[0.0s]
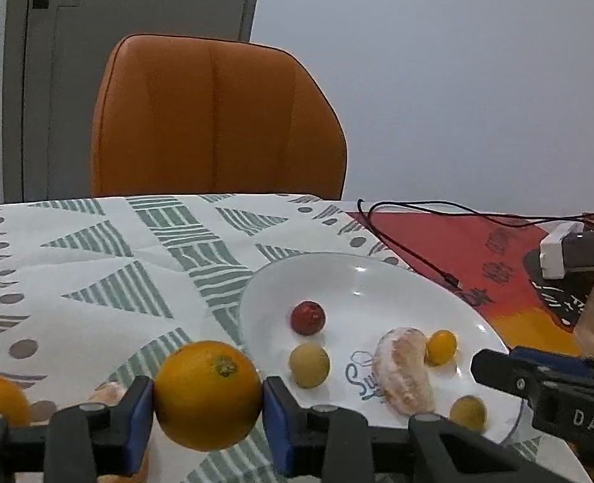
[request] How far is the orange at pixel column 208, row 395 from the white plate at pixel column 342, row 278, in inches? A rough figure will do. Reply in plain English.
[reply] Between the orange at pixel column 208, row 395 and the white plate at pixel column 342, row 278, the distance is 10in.
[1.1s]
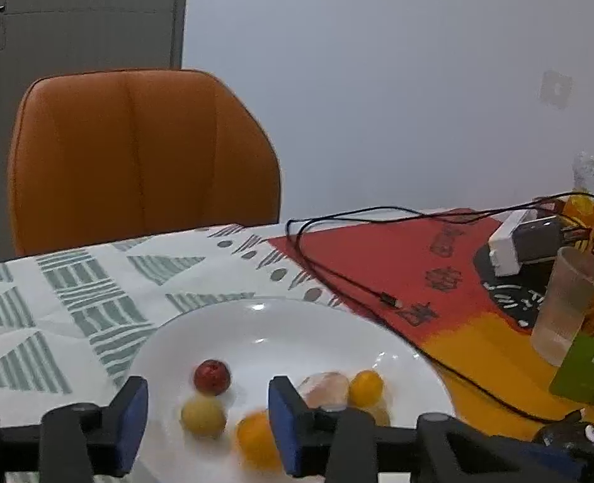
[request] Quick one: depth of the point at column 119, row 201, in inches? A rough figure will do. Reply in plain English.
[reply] The range from the camera to the point at column 119, row 201 is 27in.
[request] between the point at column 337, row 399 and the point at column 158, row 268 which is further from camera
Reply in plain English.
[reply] Comparing how far the point at column 337, row 399 and the point at column 158, row 268 are from the camera, the farther is the point at column 158, row 268.
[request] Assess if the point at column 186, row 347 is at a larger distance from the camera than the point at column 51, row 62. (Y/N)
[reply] N
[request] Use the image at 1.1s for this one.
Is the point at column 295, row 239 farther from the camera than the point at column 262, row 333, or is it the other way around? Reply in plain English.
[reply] Between the point at column 295, row 239 and the point at column 262, row 333, the object deeper in the scene is the point at column 295, row 239.
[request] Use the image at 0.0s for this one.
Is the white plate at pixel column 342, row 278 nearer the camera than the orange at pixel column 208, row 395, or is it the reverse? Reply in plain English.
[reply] For the white plate at pixel column 342, row 278 versus the orange at pixel column 208, row 395, closer to the camera is the orange.
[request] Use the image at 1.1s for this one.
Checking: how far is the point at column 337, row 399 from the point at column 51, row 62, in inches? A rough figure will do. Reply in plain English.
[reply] The estimated distance from the point at column 51, row 62 to the point at column 337, row 399 is 58in.
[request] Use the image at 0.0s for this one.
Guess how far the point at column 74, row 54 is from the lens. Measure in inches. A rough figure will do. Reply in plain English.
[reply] The depth of the point at column 74, row 54 is 53in.
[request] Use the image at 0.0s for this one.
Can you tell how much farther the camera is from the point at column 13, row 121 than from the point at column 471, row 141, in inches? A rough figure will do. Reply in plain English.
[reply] Depth-wise, the point at column 13, row 121 exceeds the point at column 471, row 141 by 15in.
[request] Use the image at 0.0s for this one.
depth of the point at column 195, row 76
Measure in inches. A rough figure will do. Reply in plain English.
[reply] From the lens, the point at column 195, row 76 is about 28in away.
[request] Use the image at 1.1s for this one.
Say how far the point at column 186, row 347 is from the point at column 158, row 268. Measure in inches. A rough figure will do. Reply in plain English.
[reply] A straight line from the point at column 186, row 347 to the point at column 158, row 268 would be 6in long.
